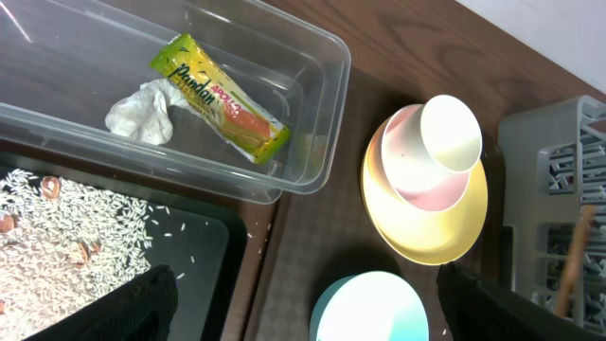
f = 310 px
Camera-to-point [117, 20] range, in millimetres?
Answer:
Close to 288 millimetres.
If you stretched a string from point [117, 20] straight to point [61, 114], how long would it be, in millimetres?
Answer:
approx 102 millimetres
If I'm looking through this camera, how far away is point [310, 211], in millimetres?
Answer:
The camera is 327 millimetres from point [310, 211].
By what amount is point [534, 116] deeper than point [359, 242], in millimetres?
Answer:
That's about 75 millimetres.
